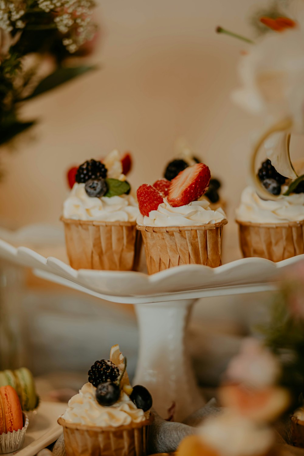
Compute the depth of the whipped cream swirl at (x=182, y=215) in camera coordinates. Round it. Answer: 50 cm.
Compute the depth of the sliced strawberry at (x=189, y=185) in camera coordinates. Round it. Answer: 50 cm.
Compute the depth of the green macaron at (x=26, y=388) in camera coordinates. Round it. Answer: 55 cm.
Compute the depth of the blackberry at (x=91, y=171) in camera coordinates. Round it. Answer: 54 cm.
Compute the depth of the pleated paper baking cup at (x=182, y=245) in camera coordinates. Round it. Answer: 50 cm.
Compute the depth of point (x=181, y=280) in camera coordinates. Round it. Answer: 46 cm.
